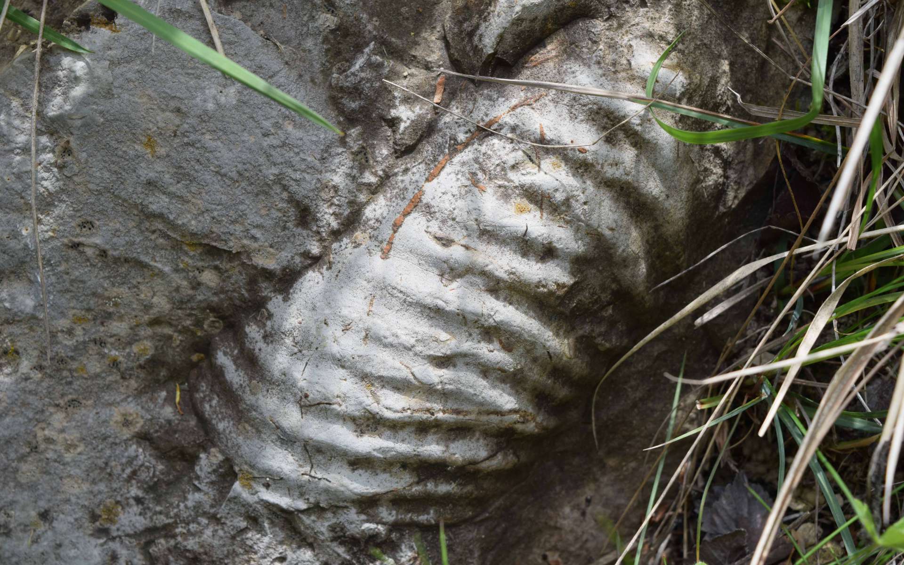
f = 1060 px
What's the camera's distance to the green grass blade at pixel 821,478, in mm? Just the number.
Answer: 274
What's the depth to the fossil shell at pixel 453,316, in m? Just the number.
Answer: 0.267
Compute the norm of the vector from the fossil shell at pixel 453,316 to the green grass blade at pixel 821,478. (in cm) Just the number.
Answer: 10.4
